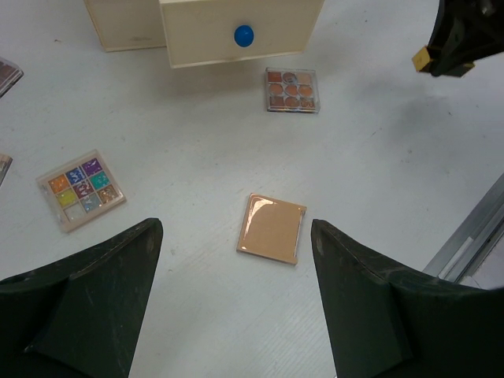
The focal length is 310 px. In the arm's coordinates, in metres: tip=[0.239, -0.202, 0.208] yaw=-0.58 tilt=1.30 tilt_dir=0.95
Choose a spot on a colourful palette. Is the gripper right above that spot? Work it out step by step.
Colourful palette: at (81, 190)
Where the gripper would land: (218, 280)
Gap right in the image ≈ -0.156 m
Gap up in the image ≈ 0.093 m
Image right, in the arm's axes = (cos(yaw), sin(yaw)) = (cos(-0.58), sin(-0.58)) = (0.836, -0.548)
Image up, in the arm's axes = (-sin(yaw), cos(yaw)) = (0.548, 0.836)
Move = gap right * image right + gap up * image up = -0.156 * (0.836, -0.548) + 0.093 * (0.548, 0.836) = (-0.079, 0.163) m
Target = tip + move = (0.239, -0.202) + (-0.079, 0.163) = (0.160, -0.039) m
Length of the move = sqrt((-0.079)^2 + 0.163^2) = 0.181 m
Lined up (within 0.02 m)? 0.181 >= 0.02, so no
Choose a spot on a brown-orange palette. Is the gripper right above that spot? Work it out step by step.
Brown-orange palette: at (291, 89)
Where the gripper would land: (218, 280)
Gap right in the image ≈ 0.089 m
Gap up in the image ≈ 0.251 m
Image right, in the arm's axes = (cos(yaw), sin(yaw)) = (cos(-0.58), sin(-0.58)) = (0.836, -0.548)
Image up, in the arm's axes = (-sin(yaw), cos(yaw)) = (0.548, 0.836)
Move = gap right * image right + gap up * image up = 0.089 * (0.836, -0.548) + 0.251 * (0.548, 0.836) = (0.212, 0.161) m
Target = tip + move = (0.239, -0.202) + (0.212, 0.161) = (0.451, -0.041) m
Length of the move = sqrt(0.212^2 + 0.161^2) = 0.266 m
Lined up (within 0.02 m)? 0.266 >= 0.02, so no
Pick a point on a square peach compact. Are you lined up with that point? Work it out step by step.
Square peach compact: at (272, 228)
Where the gripper would land: (218, 280)
Gap right in the image ≈ 0.058 m
Gap up in the image ≈ 0.056 m
Image right, in the arm's axes = (cos(yaw), sin(yaw)) = (cos(-0.58), sin(-0.58)) = (0.836, -0.548)
Image up, in the arm's axes = (-sin(yaw), cos(yaw)) = (0.548, 0.836)
Move = gap right * image right + gap up * image up = 0.058 * (0.836, -0.548) + 0.056 * (0.548, 0.836) = (0.079, 0.015) m
Target = tip + move = (0.239, -0.202) + (0.079, 0.015) = (0.318, -0.187) m
Length of the move = sqrt(0.079^2 + 0.015^2) = 0.080 m
Lined up (within 0.02 m)? 0.080 >= 0.02, so no
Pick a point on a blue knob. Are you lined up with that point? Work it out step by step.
Blue knob: at (243, 35)
Where the gripper would land: (218, 280)
Gap right in the image ≈ 0.010 m
Gap up in the image ≈ 0.207 m
Image right, in the arm's axes = (cos(yaw), sin(yaw)) = (cos(-0.58), sin(-0.58)) = (0.836, -0.548)
Image up, in the arm's axes = (-sin(yaw), cos(yaw)) = (0.548, 0.836)
Move = gap right * image right + gap up * image up = 0.010 * (0.836, -0.548) + 0.207 * (0.548, 0.836) = (0.122, 0.168) m
Target = tip + move = (0.239, -0.202) + (0.122, 0.168) = (0.361, -0.034) m
Length of the move = sqrt(0.122^2 + 0.168^2) = 0.208 m
Lined up (within 0.02 m)? 0.208 >= 0.02, so no
